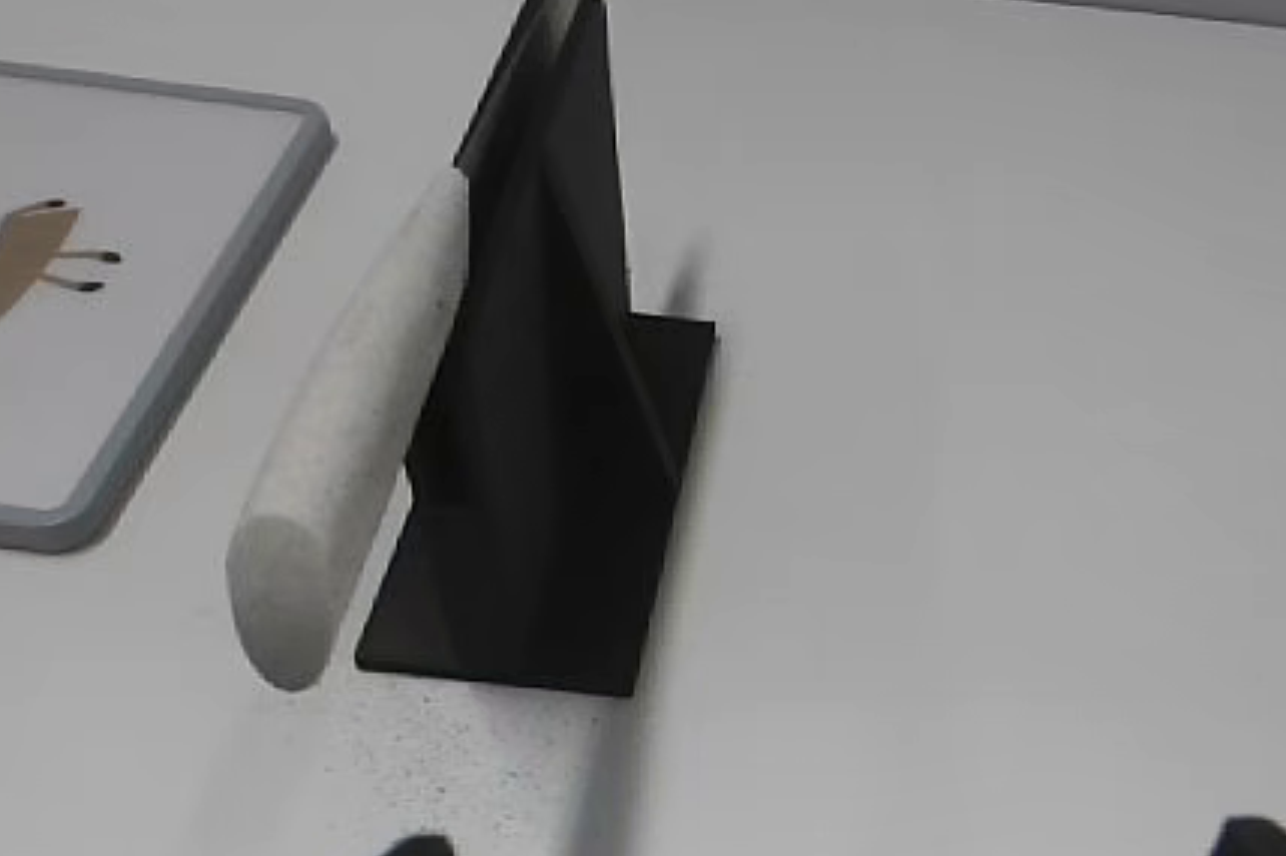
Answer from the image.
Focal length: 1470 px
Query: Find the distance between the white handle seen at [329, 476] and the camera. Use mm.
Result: I'd say 259 millimeters.
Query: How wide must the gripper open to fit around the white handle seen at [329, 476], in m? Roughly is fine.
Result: My estimate is 0.02 meters.
